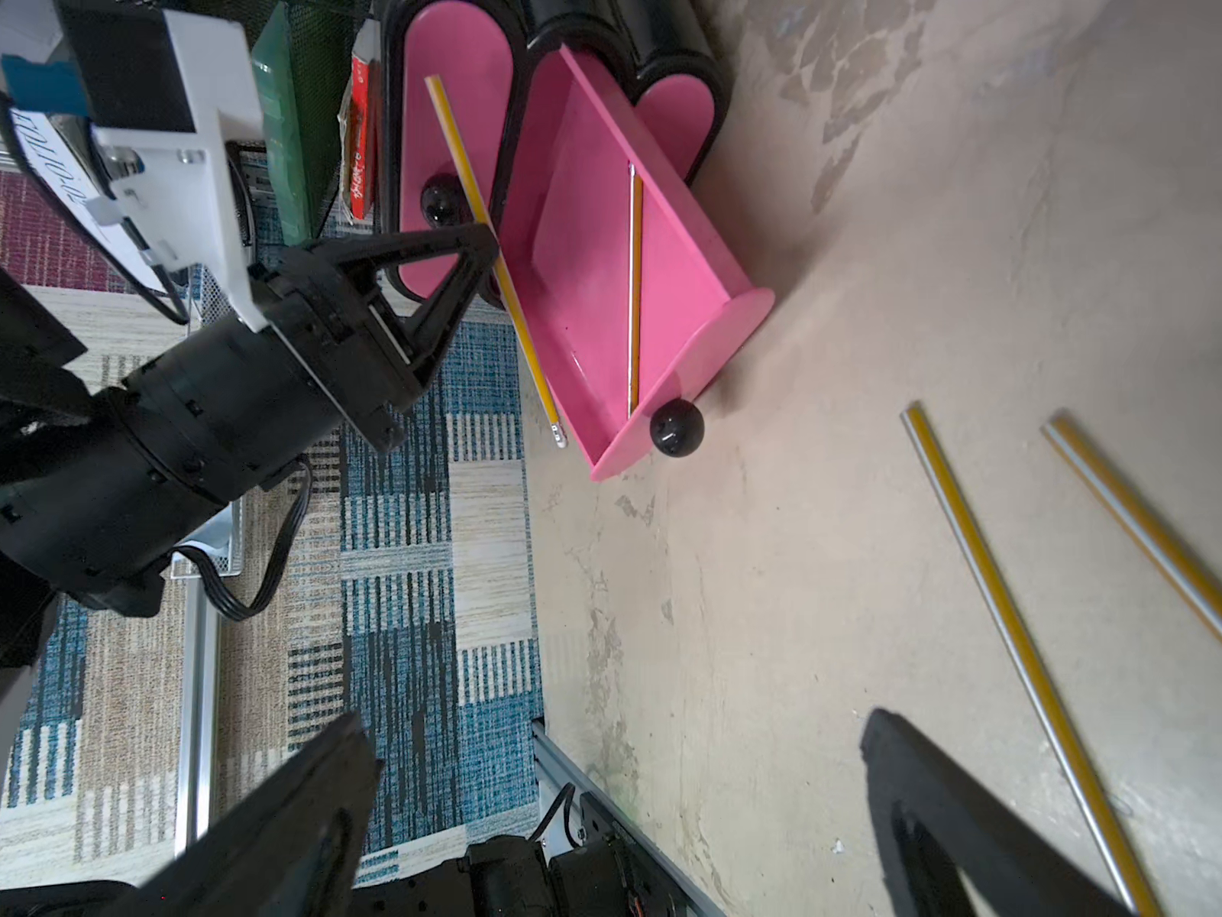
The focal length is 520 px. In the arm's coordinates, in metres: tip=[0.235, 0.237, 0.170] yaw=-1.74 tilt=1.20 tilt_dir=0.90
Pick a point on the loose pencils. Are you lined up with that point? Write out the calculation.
Loose pencils: at (1020, 636)
Spot straight below the gripper: (1087, 636)
Error right in the image ≈ -0.017 m
Error up in the image ≈ -0.005 m
Image right, in the arm's axes = (cos(yaw), sin(yaw)) = (cos(-1.74), sin(-1.74)) = (-0.168, -0.986)
Image up, in the arm's axes = (-sin(yaw), cos(yaw)) = (0.986, -0.168)
Move = error right × image right + error up × image up = -0.017 × (-0.168, -0.986) + (-0.005) × (0.986, -0.168) = (-0.002, 0.018) m
Goal = tip + move = (0.235, 0.237) + (-0.002, 0.018) = (0.233, 0.255) m
Distance to move = √((-0.002)² + 0.018²) = 0.018 m
Lined up (within 0.02 m)? 0.018 < 0.02, so yes
